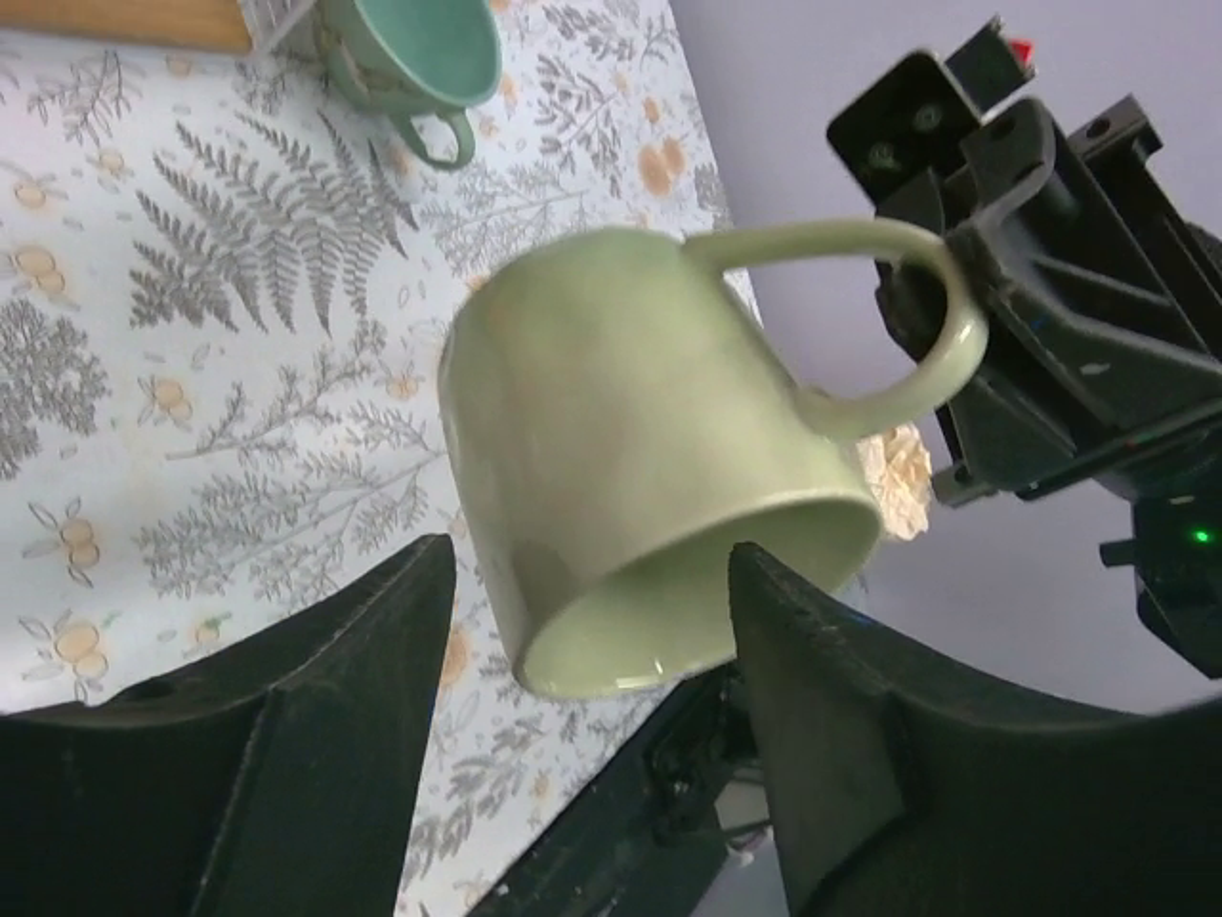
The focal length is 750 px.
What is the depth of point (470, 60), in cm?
37.1
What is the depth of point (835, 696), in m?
0.08
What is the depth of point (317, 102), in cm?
35.5
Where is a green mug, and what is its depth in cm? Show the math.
Location: (440, 52)
Edge pixels: (335, 85), (497, 85)
Apparent size = 497 - 335 = 162 px
True size ≈ 7.6 cm
Depth = focal length * true size / apparent size = 750 * 7.6 / 162 = 35.2 cm
